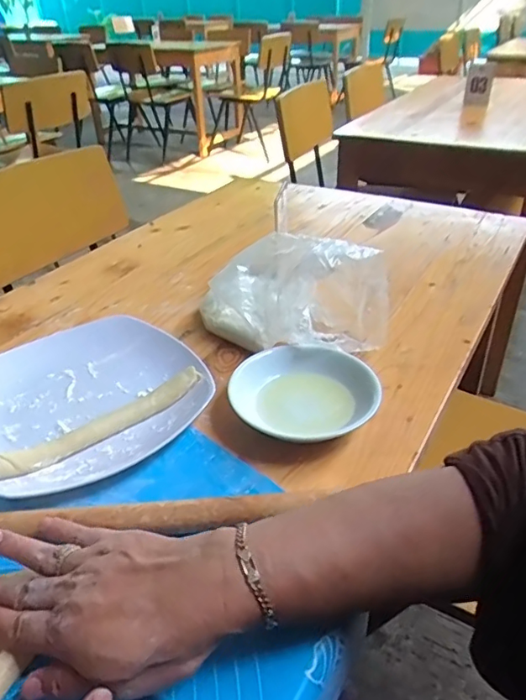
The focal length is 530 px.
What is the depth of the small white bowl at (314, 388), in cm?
49.7
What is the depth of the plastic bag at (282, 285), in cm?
60.2
